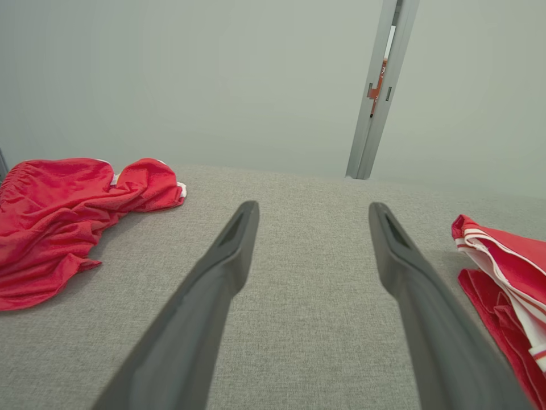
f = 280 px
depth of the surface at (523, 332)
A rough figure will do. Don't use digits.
Two hundred millimetres

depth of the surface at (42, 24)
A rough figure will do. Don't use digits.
Six hundred fifty millimetres

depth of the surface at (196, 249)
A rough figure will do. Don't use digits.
Two hundred ninety-three millimetres

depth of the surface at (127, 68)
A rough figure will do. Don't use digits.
Six hundred ninety-one millimetres

